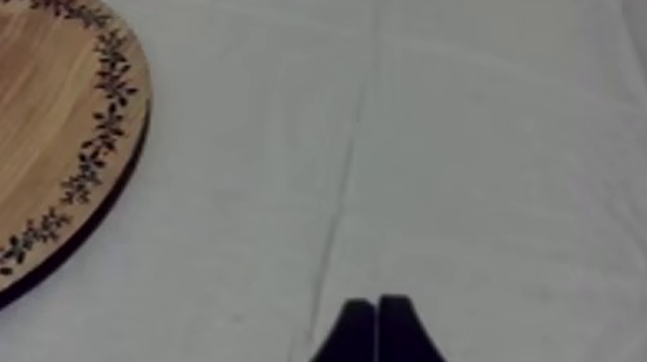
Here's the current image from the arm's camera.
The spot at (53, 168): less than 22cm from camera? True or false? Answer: false
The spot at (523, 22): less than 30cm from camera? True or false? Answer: false
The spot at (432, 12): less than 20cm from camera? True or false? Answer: false
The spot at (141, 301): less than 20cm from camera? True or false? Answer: false
